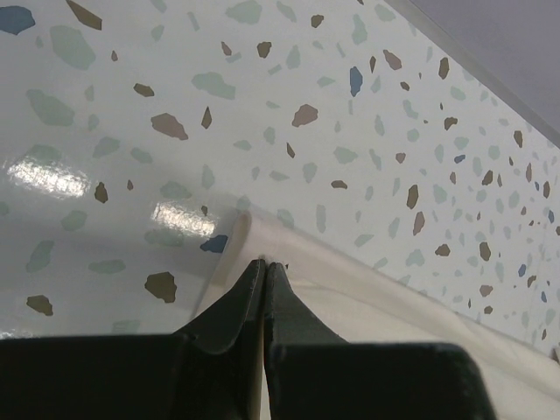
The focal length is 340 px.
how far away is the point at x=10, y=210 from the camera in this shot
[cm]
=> Maybe 15.6 centimetres.
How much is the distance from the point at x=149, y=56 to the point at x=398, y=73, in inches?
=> 7.4 inches or so.
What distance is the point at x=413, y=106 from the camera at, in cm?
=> Around 27.7 centimetres.
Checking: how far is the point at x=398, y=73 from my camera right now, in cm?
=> About 27.0 centimetres.
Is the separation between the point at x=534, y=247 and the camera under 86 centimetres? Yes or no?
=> yes
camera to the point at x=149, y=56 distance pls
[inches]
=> I'd say 7.2 inches.
